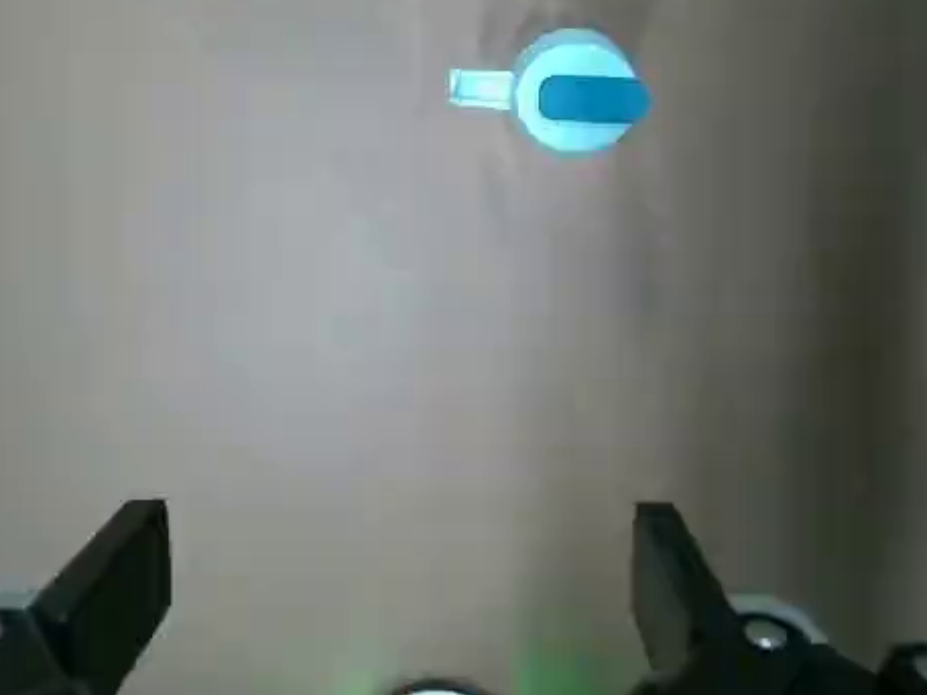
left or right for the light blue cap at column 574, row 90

Right

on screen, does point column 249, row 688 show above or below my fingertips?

Below

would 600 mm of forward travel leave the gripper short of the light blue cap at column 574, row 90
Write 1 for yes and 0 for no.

0

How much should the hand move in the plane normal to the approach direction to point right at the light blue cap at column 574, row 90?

65 mm right and 103 mm up

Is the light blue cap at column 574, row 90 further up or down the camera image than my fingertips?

Up

